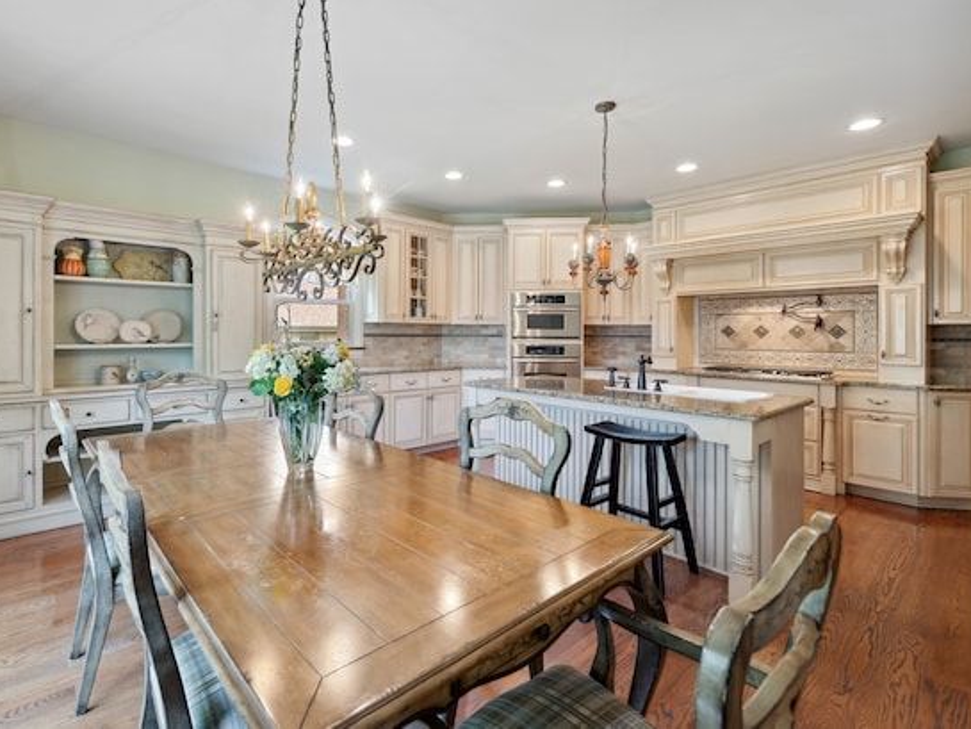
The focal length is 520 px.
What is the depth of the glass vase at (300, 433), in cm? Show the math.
Opposite edges: (300, 400), (303, 478)
True span: about 27.9 cm
Span in the image = sqrt((303 - 300)^2 + (478 - 400)^2) = 78 px
Depth = focal length * true span / span in the image = 520 * 27.9 / 78 = 186.0 cm
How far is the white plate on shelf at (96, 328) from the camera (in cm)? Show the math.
Opposite edges: (73, 325), (120, 325)
True span: about 33.9 cm
Span in the image = 120 - 73 = 47 px
Depth = focal length * true span / span in the image = 520 * 33.9 / 47 = 375.1 cm
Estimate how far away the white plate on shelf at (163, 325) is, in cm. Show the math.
Opposite edges: (143, 319), (183, 320)
True span: about 30.4 cm
Span in the image = sqrt((183 - 143)^2 + (320 - 319)^2) = 40 px
Depth = focal length * true span / span in the image = 520 * 30.4 / 40 = 395.2 cm
